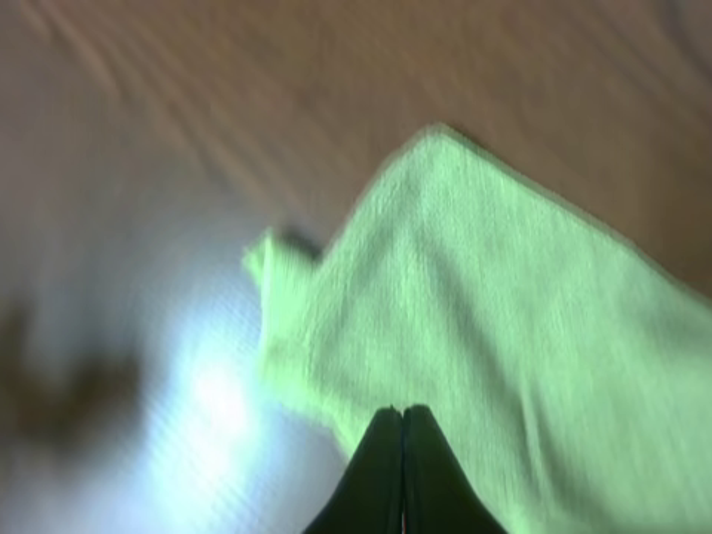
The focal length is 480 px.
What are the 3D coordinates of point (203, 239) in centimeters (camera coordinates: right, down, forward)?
(-9.1, -1.7, 29.8)

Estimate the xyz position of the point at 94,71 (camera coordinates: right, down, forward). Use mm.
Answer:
(-161, -121, 309)

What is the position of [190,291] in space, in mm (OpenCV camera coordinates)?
(-99, 15, 301)

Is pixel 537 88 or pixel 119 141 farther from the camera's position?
pixel 119 141

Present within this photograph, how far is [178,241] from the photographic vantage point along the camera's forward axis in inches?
11.87

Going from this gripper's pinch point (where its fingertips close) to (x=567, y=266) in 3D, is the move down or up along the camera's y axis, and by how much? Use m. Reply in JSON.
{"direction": "up", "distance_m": 0.035}

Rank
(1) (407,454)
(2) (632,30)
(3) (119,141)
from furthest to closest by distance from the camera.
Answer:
(3) (119,141) → (2) (632,30) → (1) (407,454)

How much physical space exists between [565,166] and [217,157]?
202 millimetres

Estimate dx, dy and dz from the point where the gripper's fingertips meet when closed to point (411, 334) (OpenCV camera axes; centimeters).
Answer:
(2.5, 0.4, 18.1)

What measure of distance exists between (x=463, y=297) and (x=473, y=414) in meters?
0.067

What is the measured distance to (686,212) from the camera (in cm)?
24.4

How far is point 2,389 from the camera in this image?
12.94 inches

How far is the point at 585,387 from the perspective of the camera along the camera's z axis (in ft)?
0.842

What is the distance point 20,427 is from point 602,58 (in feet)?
1.376

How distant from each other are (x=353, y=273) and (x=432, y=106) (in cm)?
10.5

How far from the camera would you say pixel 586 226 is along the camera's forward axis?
25.5cm

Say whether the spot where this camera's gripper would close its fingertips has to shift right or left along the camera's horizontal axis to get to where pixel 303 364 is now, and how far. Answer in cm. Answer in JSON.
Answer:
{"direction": "left", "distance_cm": 3.8}

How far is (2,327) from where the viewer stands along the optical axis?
32.7 cm

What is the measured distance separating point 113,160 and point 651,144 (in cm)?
31.5

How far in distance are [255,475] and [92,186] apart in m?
0.205

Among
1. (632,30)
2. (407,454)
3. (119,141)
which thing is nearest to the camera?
(407,454)

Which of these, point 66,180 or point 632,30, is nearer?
point 632,30

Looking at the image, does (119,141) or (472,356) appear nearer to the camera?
(472,356)

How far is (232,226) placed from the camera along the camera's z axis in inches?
11.59

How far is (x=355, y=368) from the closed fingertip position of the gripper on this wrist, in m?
0.189

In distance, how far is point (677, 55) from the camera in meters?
0.243

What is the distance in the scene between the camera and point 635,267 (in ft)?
0.820
